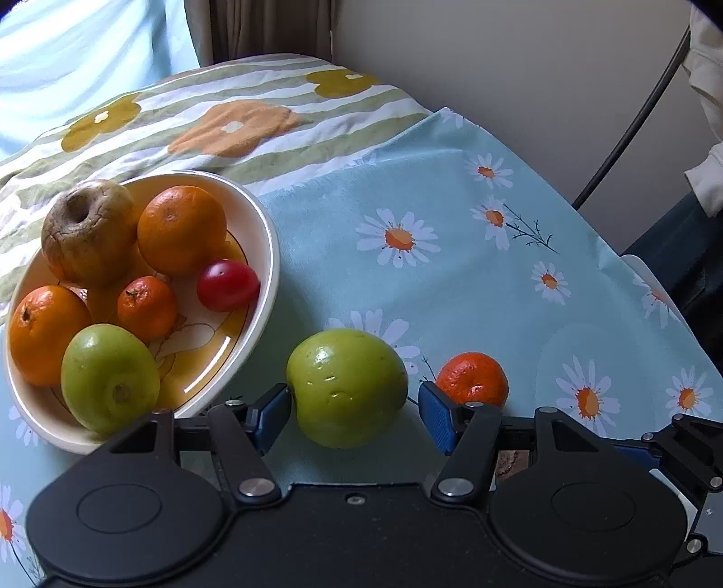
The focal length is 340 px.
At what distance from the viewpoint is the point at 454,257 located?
0.24 m

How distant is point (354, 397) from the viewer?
122 mm

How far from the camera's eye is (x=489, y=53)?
24.24 inches

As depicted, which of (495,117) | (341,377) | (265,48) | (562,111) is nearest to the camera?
(341,377)

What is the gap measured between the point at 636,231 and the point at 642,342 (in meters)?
0.54

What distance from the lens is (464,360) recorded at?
0.17 meters

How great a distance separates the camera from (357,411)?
123 mm

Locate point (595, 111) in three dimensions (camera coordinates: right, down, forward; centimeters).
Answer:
(51.7, -43.5, 48.8)

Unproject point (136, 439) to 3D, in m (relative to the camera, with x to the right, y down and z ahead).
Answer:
(-0.063, 0.036, 0.077)

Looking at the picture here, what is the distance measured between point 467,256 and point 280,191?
157 millimetres

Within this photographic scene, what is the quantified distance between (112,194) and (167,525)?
19.4cm

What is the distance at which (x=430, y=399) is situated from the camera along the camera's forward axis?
122 mm

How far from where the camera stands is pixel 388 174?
281 mm

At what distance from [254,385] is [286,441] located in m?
0.04

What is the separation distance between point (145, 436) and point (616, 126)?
0.84m

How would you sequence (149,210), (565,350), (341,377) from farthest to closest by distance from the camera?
(565,350) > (149,210) > (341,377)

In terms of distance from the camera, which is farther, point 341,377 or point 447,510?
point 341,377

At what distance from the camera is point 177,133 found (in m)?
0.61

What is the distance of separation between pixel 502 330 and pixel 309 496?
18.5 centimetres

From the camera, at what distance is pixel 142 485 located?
0.05 m

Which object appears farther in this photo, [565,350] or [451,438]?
[565,350]

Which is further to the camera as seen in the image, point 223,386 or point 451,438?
point 223,386

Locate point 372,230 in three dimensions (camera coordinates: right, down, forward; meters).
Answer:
(0.012, -0.061, 0.241)
